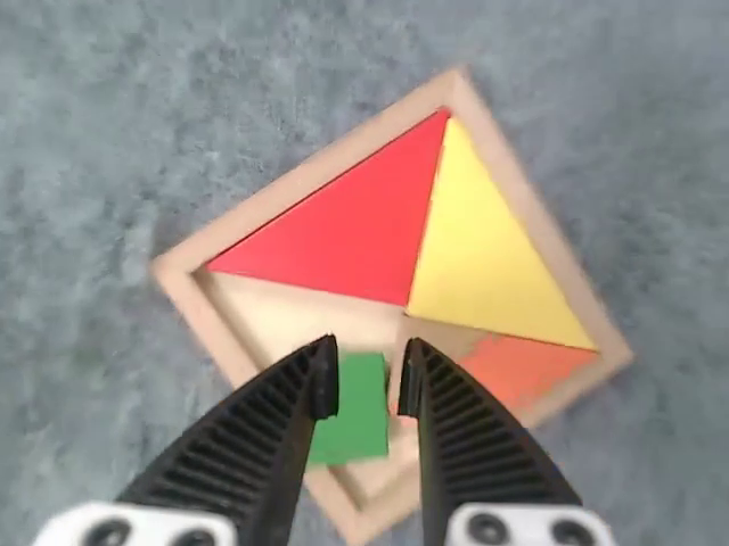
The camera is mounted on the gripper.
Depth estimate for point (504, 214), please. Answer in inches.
7.5
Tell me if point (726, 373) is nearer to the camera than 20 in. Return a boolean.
true
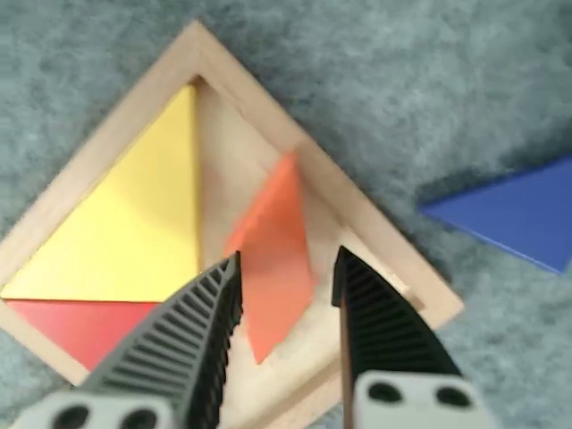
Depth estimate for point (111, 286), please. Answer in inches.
4.9
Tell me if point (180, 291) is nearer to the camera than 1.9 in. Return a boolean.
false
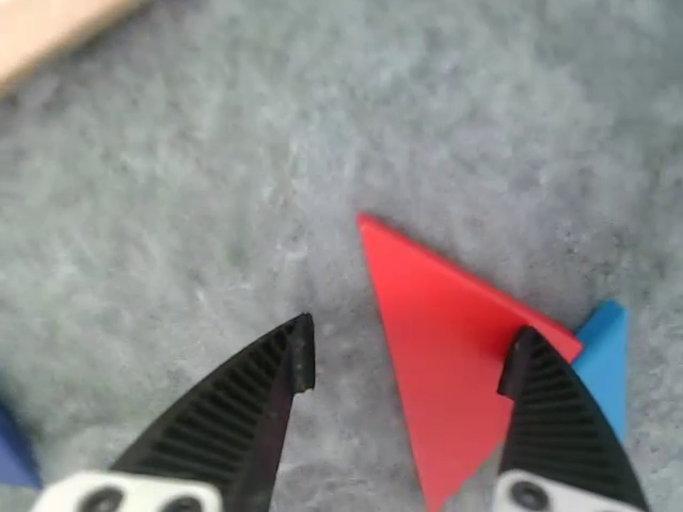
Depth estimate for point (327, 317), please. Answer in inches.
5.3
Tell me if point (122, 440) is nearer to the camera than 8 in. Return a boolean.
true
